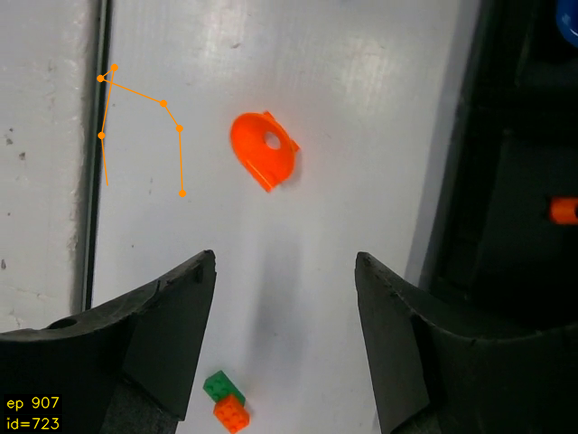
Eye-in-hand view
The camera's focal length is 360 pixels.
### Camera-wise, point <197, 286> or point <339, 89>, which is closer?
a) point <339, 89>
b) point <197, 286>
b

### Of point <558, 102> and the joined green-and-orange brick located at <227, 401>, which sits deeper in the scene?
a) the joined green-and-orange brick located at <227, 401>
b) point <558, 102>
a

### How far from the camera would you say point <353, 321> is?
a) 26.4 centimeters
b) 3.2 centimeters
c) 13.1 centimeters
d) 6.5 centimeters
a

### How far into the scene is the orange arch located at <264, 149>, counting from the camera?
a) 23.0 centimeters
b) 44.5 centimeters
a

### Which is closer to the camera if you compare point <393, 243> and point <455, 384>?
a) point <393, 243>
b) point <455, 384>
b

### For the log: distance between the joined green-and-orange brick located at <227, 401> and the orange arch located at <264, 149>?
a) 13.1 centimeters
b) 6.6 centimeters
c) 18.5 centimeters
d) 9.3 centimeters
c

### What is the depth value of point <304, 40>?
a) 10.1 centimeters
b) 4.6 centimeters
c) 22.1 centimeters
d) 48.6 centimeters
c

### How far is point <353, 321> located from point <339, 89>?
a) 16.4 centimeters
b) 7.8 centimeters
a

